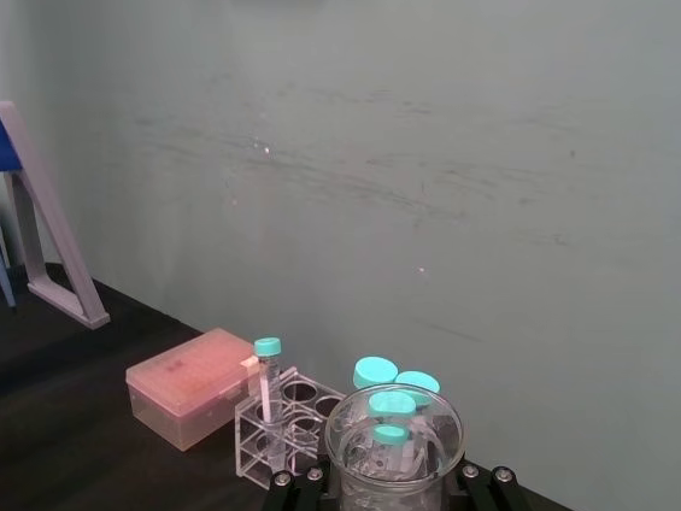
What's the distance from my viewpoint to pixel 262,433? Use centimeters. Depth: 42.3 centimeters.
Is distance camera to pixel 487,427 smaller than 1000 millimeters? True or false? True
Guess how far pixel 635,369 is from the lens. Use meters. Somewhere near 0.605 meters.
